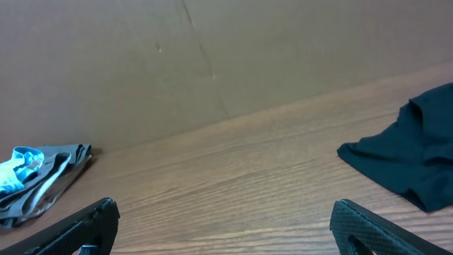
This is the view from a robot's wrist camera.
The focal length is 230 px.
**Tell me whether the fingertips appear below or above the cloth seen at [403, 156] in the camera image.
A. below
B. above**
A

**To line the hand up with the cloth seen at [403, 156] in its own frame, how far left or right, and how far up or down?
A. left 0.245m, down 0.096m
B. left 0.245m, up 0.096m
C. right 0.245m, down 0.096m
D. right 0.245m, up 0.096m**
C

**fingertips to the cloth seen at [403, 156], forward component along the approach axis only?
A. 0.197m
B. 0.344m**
A

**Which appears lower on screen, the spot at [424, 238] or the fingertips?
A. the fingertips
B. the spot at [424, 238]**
B

